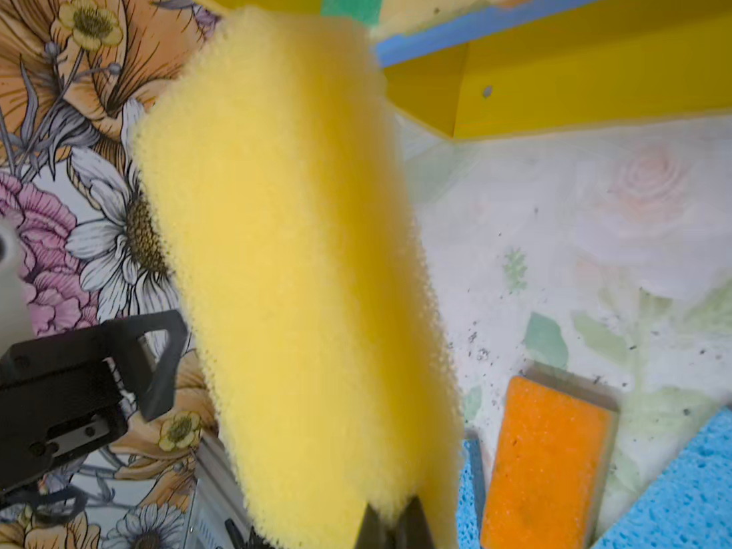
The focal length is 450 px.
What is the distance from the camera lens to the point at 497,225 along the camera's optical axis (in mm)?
364

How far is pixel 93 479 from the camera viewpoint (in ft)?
2.15

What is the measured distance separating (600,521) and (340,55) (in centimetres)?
30.3

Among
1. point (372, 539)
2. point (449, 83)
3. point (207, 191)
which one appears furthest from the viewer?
point (449, 83)

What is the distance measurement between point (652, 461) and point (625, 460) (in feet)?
0.05

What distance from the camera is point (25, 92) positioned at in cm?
54.5

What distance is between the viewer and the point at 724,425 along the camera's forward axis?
22.3 cm

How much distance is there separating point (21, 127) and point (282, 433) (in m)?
0.62

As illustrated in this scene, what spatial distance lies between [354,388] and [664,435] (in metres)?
0.25

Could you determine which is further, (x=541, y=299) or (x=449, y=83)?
(x=449, y=83)

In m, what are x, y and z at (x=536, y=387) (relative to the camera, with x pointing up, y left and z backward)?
(-0.072, -0.116, -0.299)

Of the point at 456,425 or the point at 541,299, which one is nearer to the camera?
the point at 456,425

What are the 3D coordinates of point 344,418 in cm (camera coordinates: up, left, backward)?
(-2.7, 0.4, -9.0)

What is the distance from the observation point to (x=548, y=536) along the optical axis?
11.00 inches

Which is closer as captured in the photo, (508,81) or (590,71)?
(590,71)

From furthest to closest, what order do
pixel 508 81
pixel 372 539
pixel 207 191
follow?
1. pixel 508 81
2. pixel 207 191
3. pixel 372 539

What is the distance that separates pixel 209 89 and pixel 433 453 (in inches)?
3.27

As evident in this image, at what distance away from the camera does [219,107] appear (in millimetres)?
94

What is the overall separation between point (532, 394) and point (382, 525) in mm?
247

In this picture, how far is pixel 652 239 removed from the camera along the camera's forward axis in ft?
0.89

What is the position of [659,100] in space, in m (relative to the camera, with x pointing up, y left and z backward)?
(0.103, -0.186, -0.269)

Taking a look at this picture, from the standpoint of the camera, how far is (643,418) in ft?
0.87

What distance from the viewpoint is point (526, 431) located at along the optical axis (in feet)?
0.98
